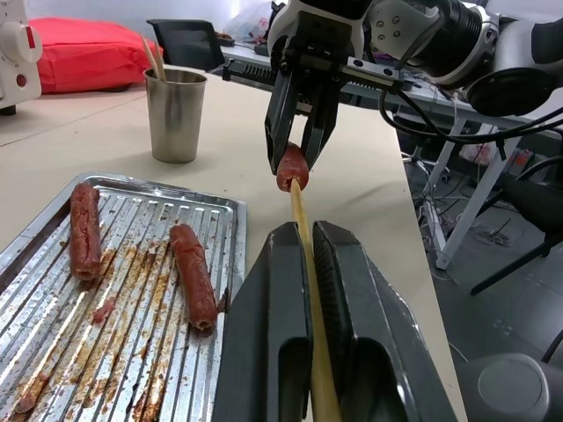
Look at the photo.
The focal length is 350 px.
**At which pixel can you see the cup, and how far away, in cm?**
(176, 115), 35.9 centimetres

**Locate the tray and estimate the distance from the camera (cm).**
(230, 230), 28.0 centimetres

